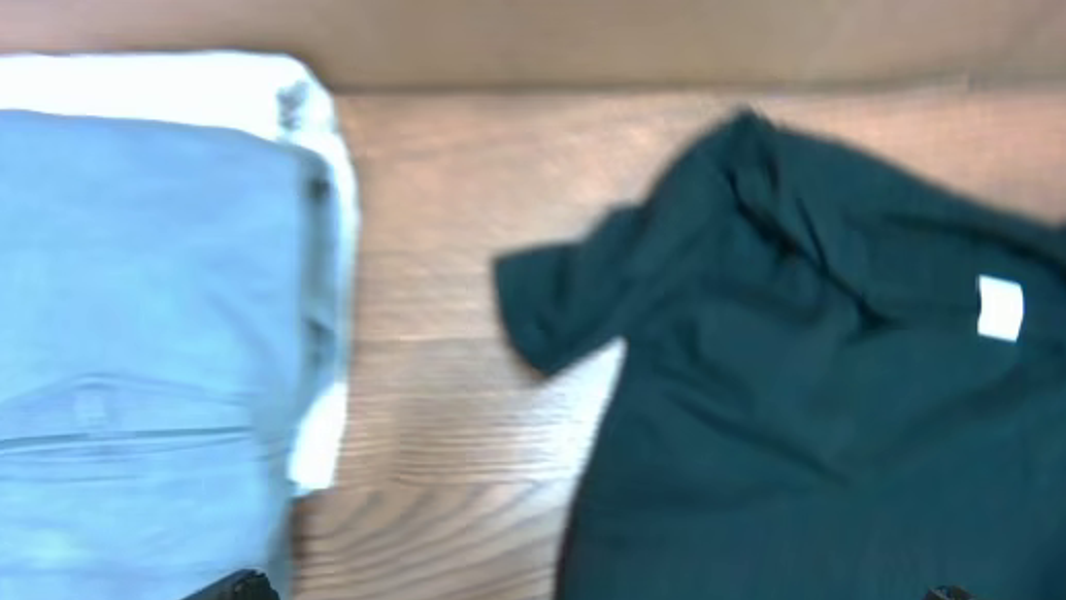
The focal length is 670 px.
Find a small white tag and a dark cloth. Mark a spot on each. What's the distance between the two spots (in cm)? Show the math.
Small white tag: at (998, 291), depth ≈ 43.8 cm
Dark cloth: at (856, 454), depth ≈ 41.9 cm
Gap in the image plane ≈ 14.6 cm
Depth gap = 43.8 − 41.9 = 1.9 cm
Distance = √(gap in the image plane² + depth gap²) = √(14.6² + 1.9²) = 14.7 cm
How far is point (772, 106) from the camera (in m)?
0.454
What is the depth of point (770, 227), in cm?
42.4
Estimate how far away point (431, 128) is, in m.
0.431
